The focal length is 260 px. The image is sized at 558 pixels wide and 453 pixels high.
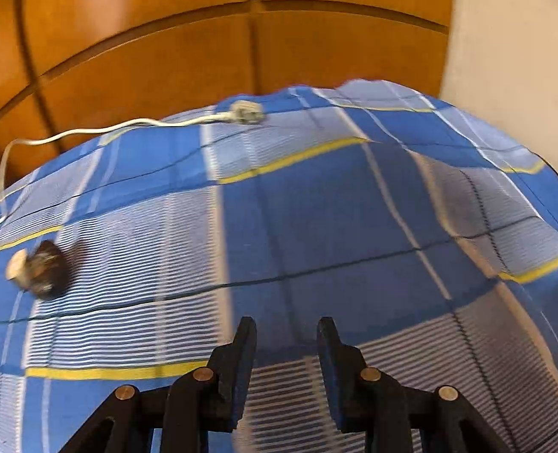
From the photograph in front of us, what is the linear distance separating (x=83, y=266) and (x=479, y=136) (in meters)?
0.50

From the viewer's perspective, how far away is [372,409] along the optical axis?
0.06 m

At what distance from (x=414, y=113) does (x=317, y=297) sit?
337 millimetres

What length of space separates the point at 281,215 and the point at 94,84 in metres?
0.40

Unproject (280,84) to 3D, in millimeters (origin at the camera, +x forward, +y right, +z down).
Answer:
(394, 1, -240)

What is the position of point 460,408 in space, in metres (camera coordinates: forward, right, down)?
(0.047, 0.051, 0.049)

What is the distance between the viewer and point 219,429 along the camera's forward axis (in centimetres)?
5.7

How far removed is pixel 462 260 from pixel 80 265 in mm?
292

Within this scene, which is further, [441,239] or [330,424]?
[441,239]

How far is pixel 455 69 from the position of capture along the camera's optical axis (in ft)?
1.26

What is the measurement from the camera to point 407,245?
0.17 m

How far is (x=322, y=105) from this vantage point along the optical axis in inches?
13.35

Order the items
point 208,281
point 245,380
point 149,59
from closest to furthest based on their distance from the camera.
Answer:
point 245,380
point 208,281
point 149,59

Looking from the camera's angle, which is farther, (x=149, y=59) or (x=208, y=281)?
(x=149, y=59)

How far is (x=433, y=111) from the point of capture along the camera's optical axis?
1.103 feet

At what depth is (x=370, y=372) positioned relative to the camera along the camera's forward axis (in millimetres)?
70

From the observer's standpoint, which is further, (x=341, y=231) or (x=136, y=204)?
(x=136, y=204)

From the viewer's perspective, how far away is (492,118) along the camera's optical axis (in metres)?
0.34

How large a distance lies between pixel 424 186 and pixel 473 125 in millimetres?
258

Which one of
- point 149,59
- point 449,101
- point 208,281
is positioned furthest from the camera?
point 449,101

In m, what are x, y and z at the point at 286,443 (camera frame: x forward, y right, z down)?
(0.087, 0.002, 0.095)

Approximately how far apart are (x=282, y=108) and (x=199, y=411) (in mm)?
355

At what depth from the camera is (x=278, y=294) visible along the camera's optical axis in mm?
145
